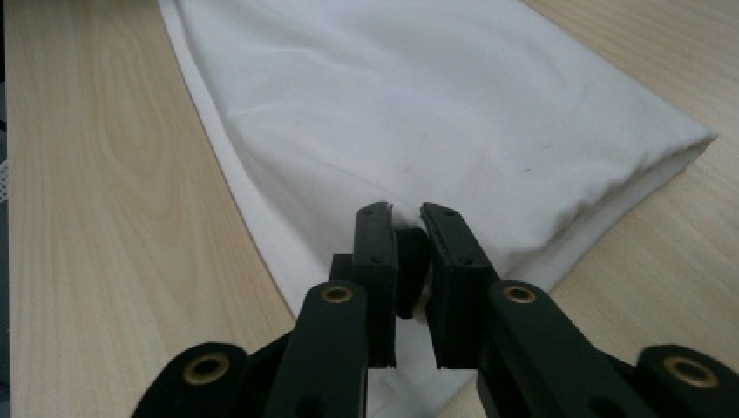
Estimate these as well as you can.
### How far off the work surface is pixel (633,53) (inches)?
0.0 inches.

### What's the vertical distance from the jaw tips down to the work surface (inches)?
1.3 inches.

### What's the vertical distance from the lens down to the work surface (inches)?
5.2 inches.

